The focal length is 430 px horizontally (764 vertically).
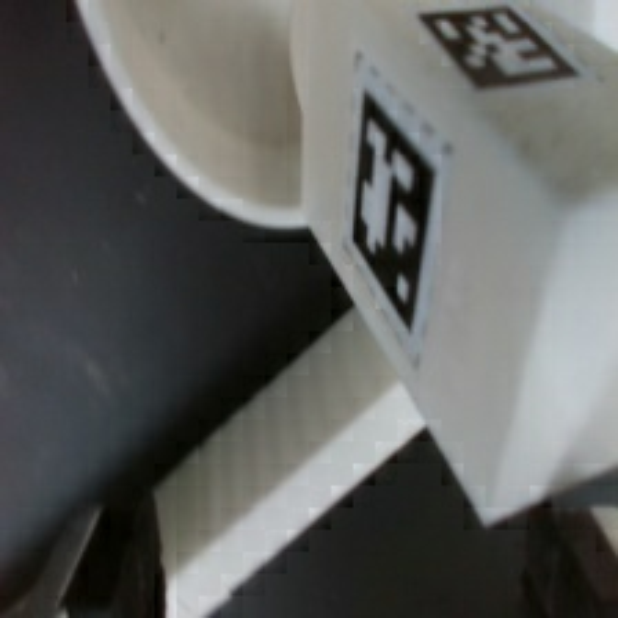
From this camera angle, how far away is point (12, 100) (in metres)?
0.118

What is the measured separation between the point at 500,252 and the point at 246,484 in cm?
11.8

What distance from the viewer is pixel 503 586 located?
0.308 m

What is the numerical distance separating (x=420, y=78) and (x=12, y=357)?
14.5 cm

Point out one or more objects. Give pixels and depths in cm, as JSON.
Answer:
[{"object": "standing leg", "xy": [475, 263], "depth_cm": 6.8}]

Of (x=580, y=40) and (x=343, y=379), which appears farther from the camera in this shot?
(x=343, y=379)

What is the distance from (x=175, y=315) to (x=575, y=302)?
129mm

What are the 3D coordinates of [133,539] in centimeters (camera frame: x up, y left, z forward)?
(-2.3, 3.1, 7.5)

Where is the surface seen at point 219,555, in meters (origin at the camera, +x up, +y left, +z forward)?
(-0.053, 0.035, 0.162)

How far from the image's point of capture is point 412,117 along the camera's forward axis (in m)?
0.076

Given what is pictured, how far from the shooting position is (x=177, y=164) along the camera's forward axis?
99 millimetres

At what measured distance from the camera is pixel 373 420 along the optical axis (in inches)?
6.25

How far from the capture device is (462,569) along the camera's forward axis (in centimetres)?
28.3

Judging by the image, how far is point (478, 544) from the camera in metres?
0.276

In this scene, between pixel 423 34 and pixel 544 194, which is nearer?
pixel 544 194

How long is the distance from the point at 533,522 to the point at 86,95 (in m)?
0.125

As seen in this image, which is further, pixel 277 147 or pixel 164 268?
pixel 164 268

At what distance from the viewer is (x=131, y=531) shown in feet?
0.248
